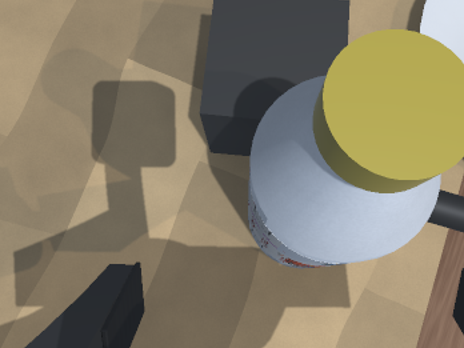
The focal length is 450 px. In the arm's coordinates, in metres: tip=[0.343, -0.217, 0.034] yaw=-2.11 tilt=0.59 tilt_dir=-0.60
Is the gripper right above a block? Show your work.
Block: at (263, 58)
Going straight down, the gripper lands at: (273, 282)
Gap right in the image ≈ -0.009 m
Gap up in the image ≈ 0.093 m
Image right, in the arm's axes = (cos(yaw), sin(yaw)) = (cos(-2.11), sin(-2.11)) = (-0.513, -0.858)
Image up, in the arm's axes = (-sin(yaw), cos(yaw)) = (0.858, -0.513)
Move = gap right · image right + gap up · image up = -0.009 · (-0.513, -0.858) + 0.093 · (0.858, -0.513) = (0.084, -0.040) m
Goal = tip + move = (0.343, -0.217) + (0.084, -0.040) = (0.427, -0.257) m
Distance to move = √(0.084² + (-0.040)²) = 0.093 m
Lined up (within 0.02 m)? 0.093 ≥ 0.02, so no
